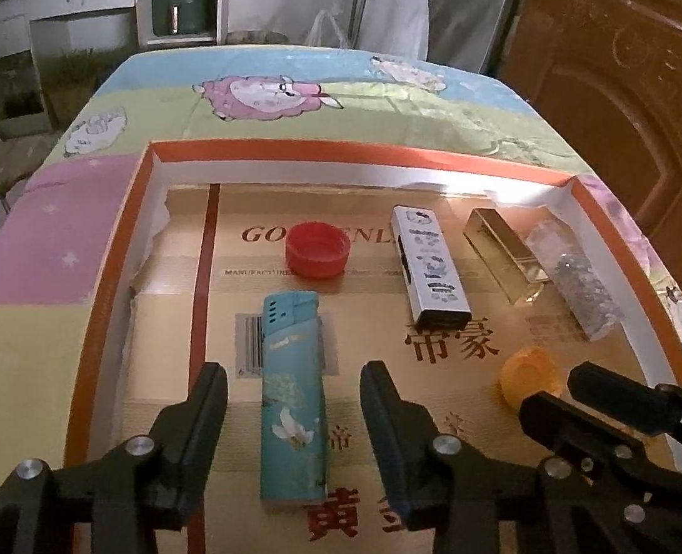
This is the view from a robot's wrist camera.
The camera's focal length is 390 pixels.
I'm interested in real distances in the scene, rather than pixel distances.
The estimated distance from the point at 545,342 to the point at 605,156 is 64.7 centimeters.
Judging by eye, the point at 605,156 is 59.6 centimeters from the camera.
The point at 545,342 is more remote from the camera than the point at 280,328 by 3.7 centimeters.
